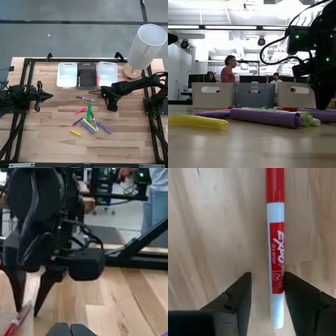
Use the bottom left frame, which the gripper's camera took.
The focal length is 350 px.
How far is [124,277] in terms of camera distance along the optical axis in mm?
721

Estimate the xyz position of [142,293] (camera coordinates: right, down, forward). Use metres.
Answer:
(0.106, 0.078, 0.641)

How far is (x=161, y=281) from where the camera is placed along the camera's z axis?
0.72 m

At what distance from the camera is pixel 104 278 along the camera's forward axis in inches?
27.63

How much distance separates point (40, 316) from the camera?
0.51m

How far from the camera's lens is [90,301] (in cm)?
59.0

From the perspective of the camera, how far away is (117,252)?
78.0 cm

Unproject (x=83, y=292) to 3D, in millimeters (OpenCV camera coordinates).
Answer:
(-2, 74, 618)

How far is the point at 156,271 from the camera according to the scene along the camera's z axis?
30.69 inches

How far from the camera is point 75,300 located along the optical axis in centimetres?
58.4

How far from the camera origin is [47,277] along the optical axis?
476 mm

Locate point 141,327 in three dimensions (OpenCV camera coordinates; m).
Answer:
(0.085, 0.113, 0.520)
